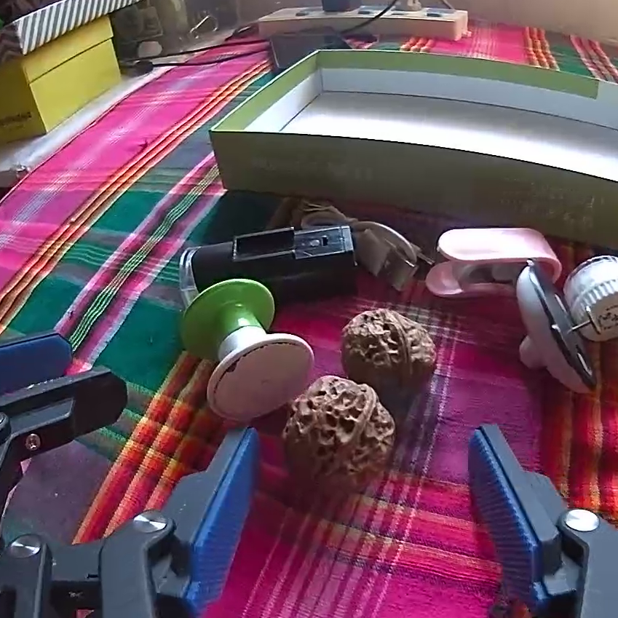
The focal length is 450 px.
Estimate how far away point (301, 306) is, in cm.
16.8
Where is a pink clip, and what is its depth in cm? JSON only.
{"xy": [482, 260], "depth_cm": 14.7}
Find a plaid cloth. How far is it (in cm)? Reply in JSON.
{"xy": [365, 572], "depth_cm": 10.5}
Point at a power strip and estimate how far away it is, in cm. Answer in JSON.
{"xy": [434, 24], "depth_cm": 41.2}
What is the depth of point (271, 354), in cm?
12.1
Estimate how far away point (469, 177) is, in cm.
17.7
